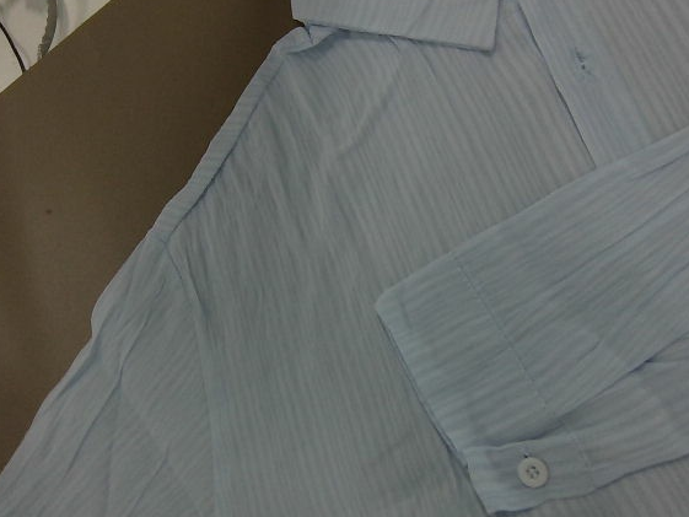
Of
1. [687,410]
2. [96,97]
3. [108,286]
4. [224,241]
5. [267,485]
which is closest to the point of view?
[687,410]

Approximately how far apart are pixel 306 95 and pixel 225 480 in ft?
0.724

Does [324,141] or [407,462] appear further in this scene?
[324,141]

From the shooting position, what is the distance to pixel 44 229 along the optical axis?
1.313ft

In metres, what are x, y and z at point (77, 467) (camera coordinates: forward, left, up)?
(0.360, 0.166, -0.130)

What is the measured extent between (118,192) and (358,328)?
19.3 centimetres

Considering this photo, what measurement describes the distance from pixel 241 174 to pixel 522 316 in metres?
0.181

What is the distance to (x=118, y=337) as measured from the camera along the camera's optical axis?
0.360m

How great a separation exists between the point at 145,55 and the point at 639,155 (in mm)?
310

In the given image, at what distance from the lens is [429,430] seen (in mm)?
271

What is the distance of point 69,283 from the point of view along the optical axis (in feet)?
1.260

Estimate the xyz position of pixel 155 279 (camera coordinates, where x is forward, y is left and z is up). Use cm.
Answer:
(35.4, 11.7, -1.3)

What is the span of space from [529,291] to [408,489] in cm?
11.0

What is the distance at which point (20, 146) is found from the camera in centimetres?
42.3

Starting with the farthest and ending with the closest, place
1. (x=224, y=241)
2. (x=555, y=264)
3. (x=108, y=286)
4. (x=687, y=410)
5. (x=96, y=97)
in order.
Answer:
(x=96, y=97) → (x=108, y=286) → (x=224, y=241) → (x=555, y=264) → (x=687, y=410)

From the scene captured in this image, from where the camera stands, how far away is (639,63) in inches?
10.06

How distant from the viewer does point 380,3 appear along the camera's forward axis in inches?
12.33

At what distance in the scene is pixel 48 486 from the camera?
0.367 meters

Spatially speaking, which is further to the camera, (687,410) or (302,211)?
(302,211)

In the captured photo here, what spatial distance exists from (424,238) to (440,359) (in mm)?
60

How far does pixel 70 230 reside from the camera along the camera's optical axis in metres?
0.390

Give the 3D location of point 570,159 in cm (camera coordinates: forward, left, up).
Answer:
(26.3, -10.6, 4.7)
